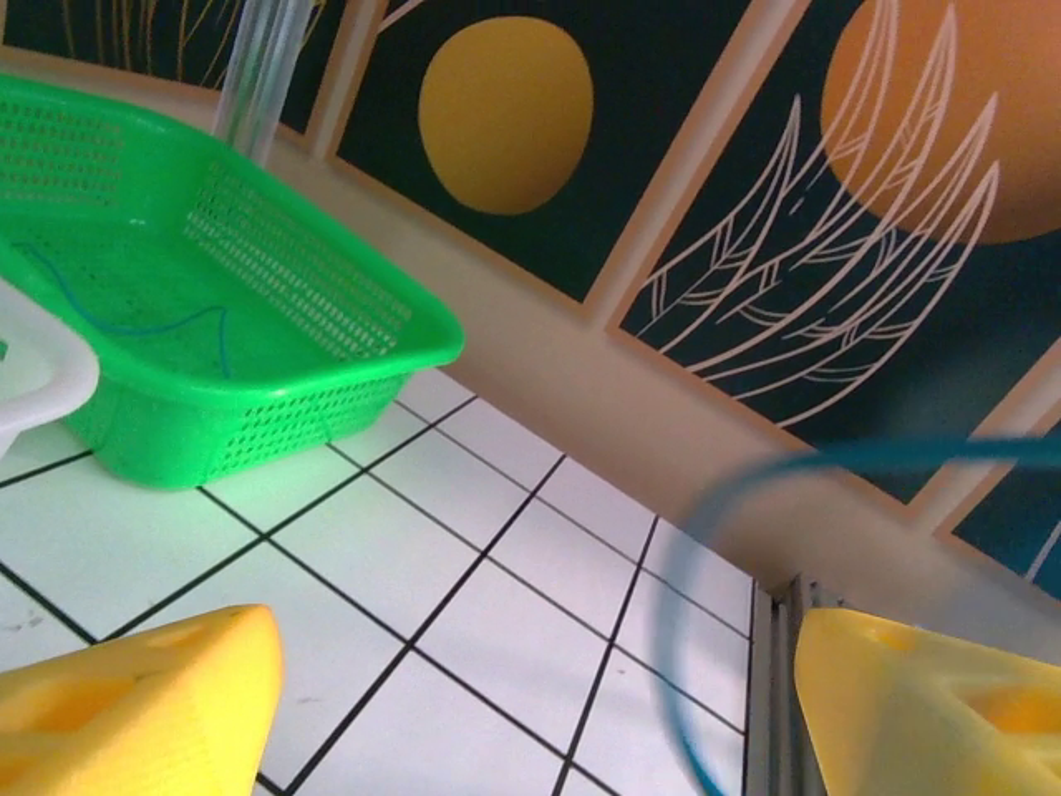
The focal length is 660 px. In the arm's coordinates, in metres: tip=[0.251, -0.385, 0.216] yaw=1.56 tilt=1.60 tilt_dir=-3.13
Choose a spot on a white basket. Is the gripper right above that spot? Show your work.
White basket: at (50, 368)
Going straight down, the gripper lands: below the image
Error right in the image ~ -0.156 m
Error up in the image ~ 0.155 m
Image right, in the arm's axes = (cos(yaw), sin(yaw)) = (cos(1.56), sin(1.56)) = (0.011, 1.000)
Image up, in the arm's axes = (-sin(yaw), cos(yaw)) = (-1.000, 0.011)
Move = error right * image right + error up * image up = -0.156 * (0.011, 1.000) + 0.155 * (-1.000, 0.011) = (-0.157, -0.154) m
Goal = tip + move = (0.251, -0.385) + (-0.157, -0.154) = (0.094, -0.539) m
Length of the move = sqrt((-0.157)**2 + (-0.154)**2) = 0.220 m
Lined up (within 0.02 m)? 0.220 >= 0.02, so no
